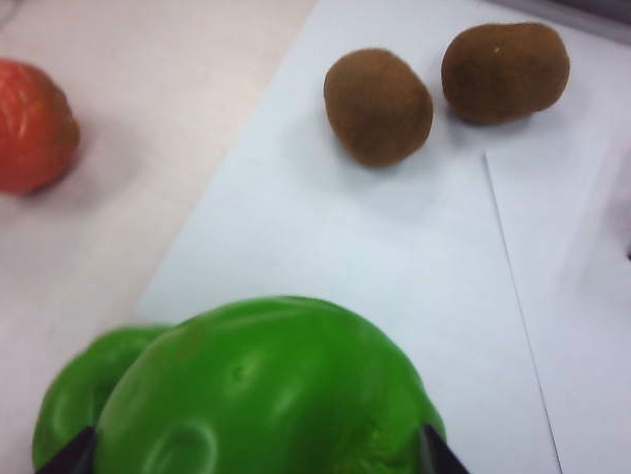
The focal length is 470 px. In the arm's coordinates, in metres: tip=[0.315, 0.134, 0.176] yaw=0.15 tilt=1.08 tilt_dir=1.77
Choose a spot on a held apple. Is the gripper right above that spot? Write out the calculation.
Held apple: pixel (265, 406)
Spot straight below the gripper: (258, 433)
Gap right in the picture ≈ 0.004 m
Gap up in the picture ≈ 0.001 m
Picture right, in the arm's axes = (cos(yaw), sin(yaw)) = (cos(0.15), sin(0.15)) = (0.989, 0.149)
Picture up, in the arm's axes = (-sin(yaw), cos(yaw)) = (-0.149, 0.989)
Move = gap right · picture right + gap up · picture up = 0.004 · (0.989, 0.149) + 0.001 · (-0.149, 0.989) = (0.004, 0.002) m
Target = tip + move = (0.315, 0.134) + (0.004, 0.002) = (0.319, 0.136) m
Length of the move = √(0.004² + 0.002²) = 0.004 m
Lined up (within 0.02 m)? 0.004 < 0.02, so yes
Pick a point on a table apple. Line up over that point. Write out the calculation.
Table apple: pixel (77, 391)
Spot straight below the gripper: (258, 433)
Gap right in the picture ≈ -0.083 m
Gap up in the picture ≈ 0.026 m
Picture right, in the arm's axes = (cos(yaw), sin(yaw)) = (cos(0.15), sin(0.15)) = (0.989, 0.149)
Picture up, in the arm's axes = (-sin(yaw), cos(yaw)) = (-0.149, 0.989)
Move = gap right · picture right + gap up · picture up = -0.083 · (0.989, 0.149) + 0.026 · (-0.149, 0.989) = (-0.086, 0.013) m
Target = tip + move = (0.315, 0.134) + (-0.086, 0.013) = (0.229, 0.147) m
Length of the move = √((-0.086)² + 0.013²) = 0.087 m
Already lined up (within 0.02 m)? 0.087 ≥ 0.02, so no
